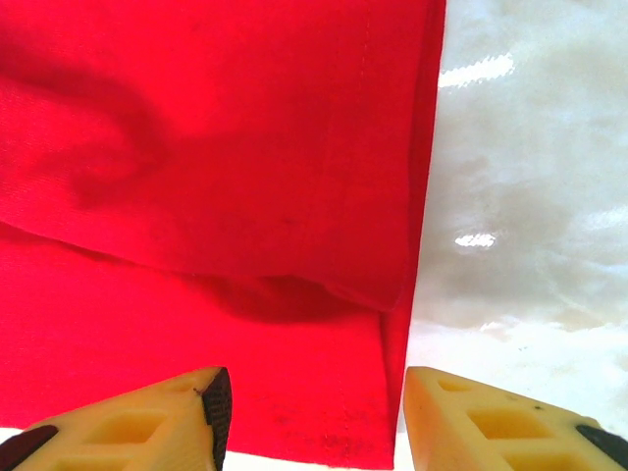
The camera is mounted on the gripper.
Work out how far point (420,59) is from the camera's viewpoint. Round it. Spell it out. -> nine centimetres
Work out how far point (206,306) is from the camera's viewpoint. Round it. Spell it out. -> twelve centimetres
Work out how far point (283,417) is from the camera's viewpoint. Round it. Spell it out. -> thirteen centimetres
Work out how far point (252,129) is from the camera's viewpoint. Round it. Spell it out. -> ten centimetres
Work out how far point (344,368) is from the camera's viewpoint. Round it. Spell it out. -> twelve centimetres
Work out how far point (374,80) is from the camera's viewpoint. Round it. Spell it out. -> ten centimetres
